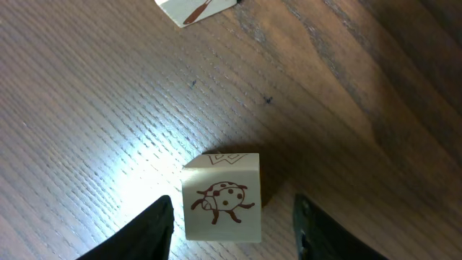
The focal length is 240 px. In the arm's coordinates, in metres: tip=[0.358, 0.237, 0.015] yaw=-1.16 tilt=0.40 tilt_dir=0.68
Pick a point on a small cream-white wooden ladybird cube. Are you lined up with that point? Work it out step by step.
Small cream-white wooden ladybird cube: pixel (220, 176)
Where the gripper would land: (228, 215)
Gap right in the picture ≈ -0.003 m
Gap up in the picture ≈ 0.016 m
Picture right, in the arm's axes = (cos(yaw), sin(yaw)) = (cos(-1.16), sin(-1.16)) = (0.399, -0.917)
Picture up, in the arm's axes = (-sin(yaw), cos(yaw)) = (0.917, 0.399)
Move = gap right × picture right + gap up × picture up = -0.003 × (0.399, -0.917) + 0.016 × (0.917, 0.399) = (0.013, 0.009) m
Target = tip + move = (0.358, 0.237) + (0.013, 0.009) = (0.371, 0.246) m
Length of the move = √(0.013² + 0.009²) = 0.016 m
Lined up (within 0.02 m)? 0.016 < 0.02, so yes
